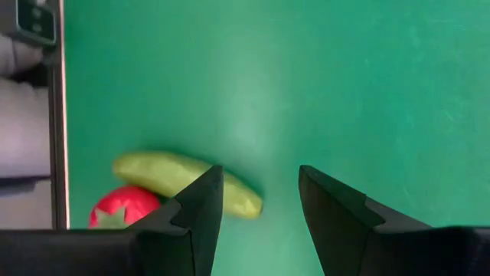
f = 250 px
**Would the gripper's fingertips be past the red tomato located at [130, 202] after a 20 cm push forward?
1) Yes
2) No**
1)

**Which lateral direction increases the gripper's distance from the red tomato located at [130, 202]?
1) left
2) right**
2)

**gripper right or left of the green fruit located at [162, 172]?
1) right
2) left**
1)

